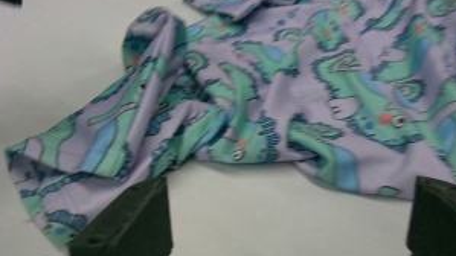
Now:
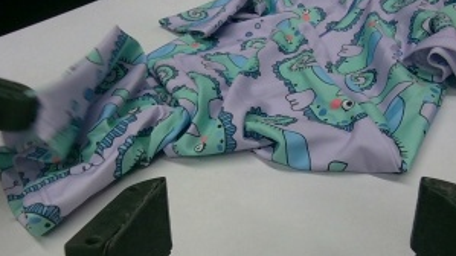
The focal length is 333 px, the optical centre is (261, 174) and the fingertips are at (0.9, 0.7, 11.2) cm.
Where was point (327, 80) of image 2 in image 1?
[374, 89]
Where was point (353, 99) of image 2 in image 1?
[406, 116]
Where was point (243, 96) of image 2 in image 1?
[283, 99]
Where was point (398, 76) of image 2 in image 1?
[452, 94]
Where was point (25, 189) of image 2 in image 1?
[43, 188]
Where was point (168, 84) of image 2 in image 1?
[199, 75]
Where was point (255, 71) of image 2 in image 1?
[294, 70]
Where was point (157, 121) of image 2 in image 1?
[190, 119]
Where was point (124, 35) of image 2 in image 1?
[163, 13]
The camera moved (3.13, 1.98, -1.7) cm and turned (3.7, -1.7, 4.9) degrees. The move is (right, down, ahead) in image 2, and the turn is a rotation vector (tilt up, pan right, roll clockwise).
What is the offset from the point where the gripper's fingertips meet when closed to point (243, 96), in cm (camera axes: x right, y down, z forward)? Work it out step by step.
In image 1: (283, 99)
Lens distortion: small
With the camera's turn undone = (283, 99) rotated by (-3.7, 1.7, -4.9) degrees = (287, 119)
Disparity in x = 287 - 243 = 44 px
Pixels from centre = 287 - 261 = 26 px
Depth = (focal length * move right - pixels from centre * move ahead) / disparity = (333 * 3.13 - 26 * (-1.7)) / 44 = (1042.29 - (-44.2)) / 44 = 1086.49 / 44 = 24.7 cm
Right of the camera = (x - centre x) * depth / focal length = (243 - 261) * 24.7 / 333 = -1.3 cm
Down from the camera = (y - centre y) * depth / focal length = (96 - 174) * 24.7 / 333 = -5.8 cm
Offset = (right, down, depth) - fingertips = (-1.3, -5.8, 24.7) - (0.9, 0.7, 11.2) = (-2.2, -6.5, 13.5) cm
If I closed now, would that point be between the fingertips? no
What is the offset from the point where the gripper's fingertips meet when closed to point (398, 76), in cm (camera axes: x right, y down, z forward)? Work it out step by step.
In image 1: (452, 94)
Lens distortion: small
With the camera's turn undone = (452, 94) rotated by (-3.7, 1.7, -4.9) degrees = (456, 99)
Disparity in x = 456 - 398 = 58 px
Pixels from centre = 456 - 261 = 195 px
Depth = (focal length * move right - pixels from centre * move ahead) / disparity = (333 * 3.13 - 195 * (-1.7)) / 58 = (1042.29 - (-331.5)) / 58 = 1373.79 / 58 = 23.7 cm
Right of the camera = (x - centre x) * depth / focal length = (398 - 261) * 23.7 / 333 = 9.8 cm
Down from the camera = (y - centre y) * depth / focal length = (76 - 174) * 23.7 / 333 = -7.0 cm
Offset = (right, down, depth) - fingertips = (9.8, -7.0, 23.7) - (0.9, 0.7, 11.2) = (8.9, -7.7, 12.5) cm
If I closed now, would that point be between the fingertips? no
